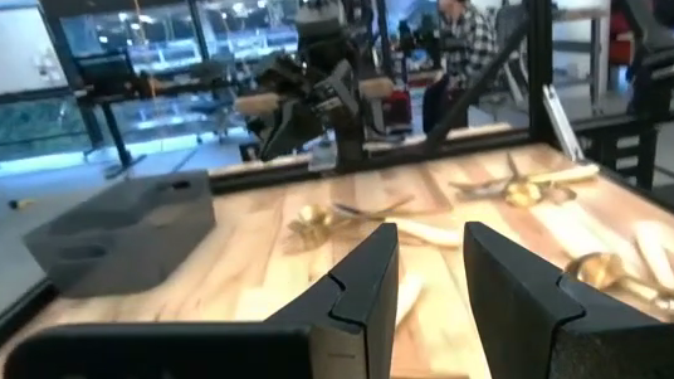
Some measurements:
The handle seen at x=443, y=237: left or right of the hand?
Right, I think.
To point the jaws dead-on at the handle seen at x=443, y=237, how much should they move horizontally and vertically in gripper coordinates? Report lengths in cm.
You'd move 4.9 centimeters to the right and 18.6 centimeters down.
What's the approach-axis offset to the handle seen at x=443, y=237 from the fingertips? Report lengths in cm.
Close to 33.4 centimeters.
